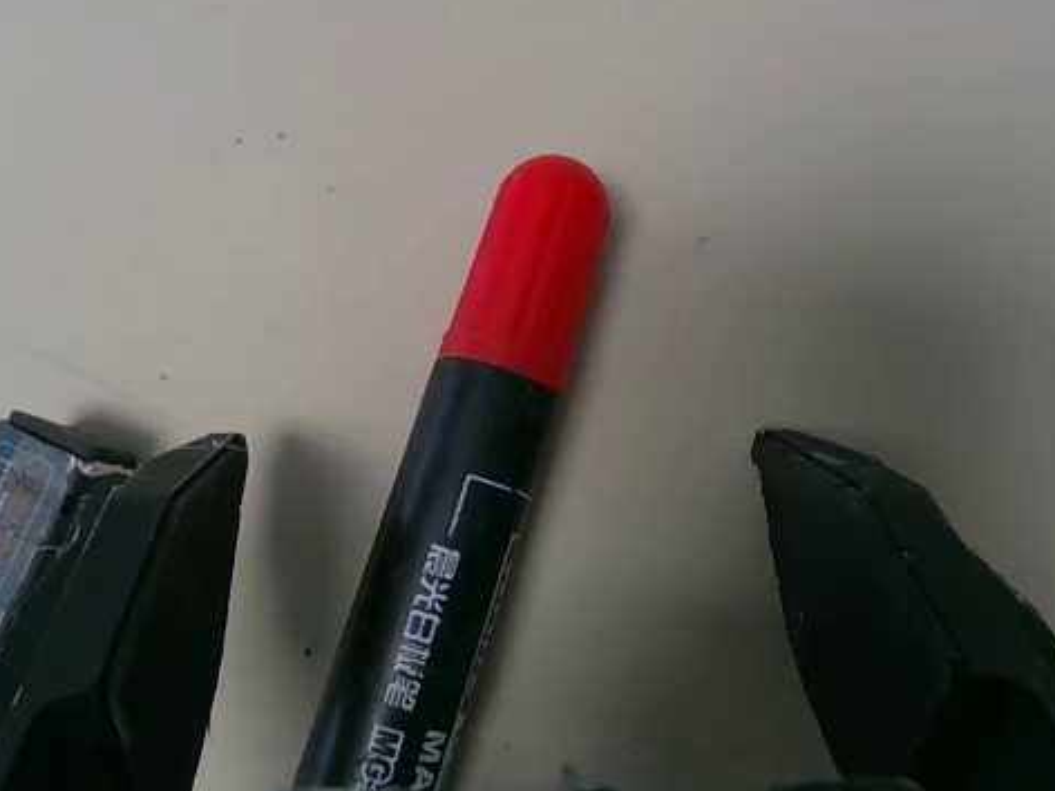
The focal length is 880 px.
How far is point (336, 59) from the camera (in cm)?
14.8
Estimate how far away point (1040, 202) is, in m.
0.12
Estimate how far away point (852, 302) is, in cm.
12.6
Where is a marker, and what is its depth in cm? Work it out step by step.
Position in the image: (439, 561)
Endpoints: (402, 461), (528, 502)
Span in pixels = √((528 - 402)² + (502 - 461)²) = 133 px
Actual span ≈ 1.8 cm
Distance from the camera = focal length · actual span / span in pixels = 880 · 1.8 / 133 = 11.9 cm
